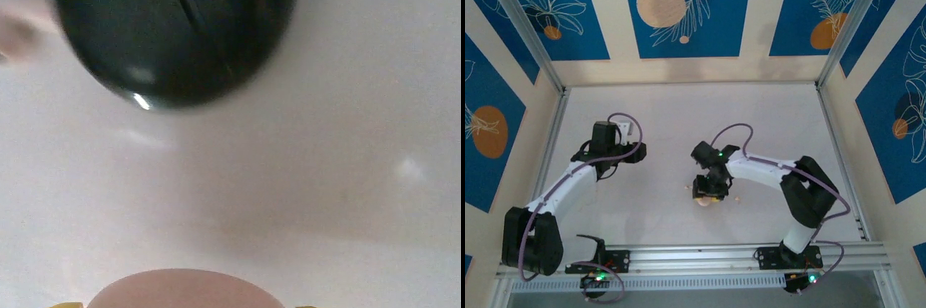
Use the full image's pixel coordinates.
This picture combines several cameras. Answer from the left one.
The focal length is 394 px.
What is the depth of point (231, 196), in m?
0.112
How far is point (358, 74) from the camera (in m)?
0.085
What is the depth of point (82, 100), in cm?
10.9
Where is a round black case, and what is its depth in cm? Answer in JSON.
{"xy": [174, 22], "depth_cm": 7.0}
